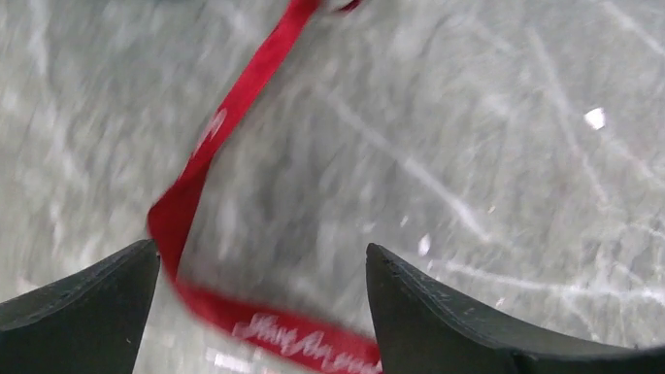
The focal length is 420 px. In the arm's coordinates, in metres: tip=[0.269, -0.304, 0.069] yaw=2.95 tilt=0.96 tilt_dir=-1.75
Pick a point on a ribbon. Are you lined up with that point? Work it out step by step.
Ribbon: at (316, 345)
Where the gripper would land, going straight down: (267, 246)
Offset right in the image ~ 0.024 m
Offset up in the image ~ -0.047 m
Image right, in the arm's axes = (cos(yaw), sin(yaw)) = (cos(2.95), sin(2.95)) = (-0.982, 0.190)
Image up, in the arm's axes = (-sin(yaw), cos(yaw)) = (-0.190, -0.982)
Move = offset right * image right + offset up * image up = 0.024 * (-0.982, 0.190) + (-0.047) * (-0.190, -0.982) = (-0.015, 0.051) m
New position = tip + move = (0.269, -0.304) + (-0.015, 0.051) = (0.254, -0.253) m
Distance to move = sqrt((-0.015)**2 + 0.051**2) = 0.053 m
Lined up (within 0.02 m)? 0.053 >= 0.02, so no
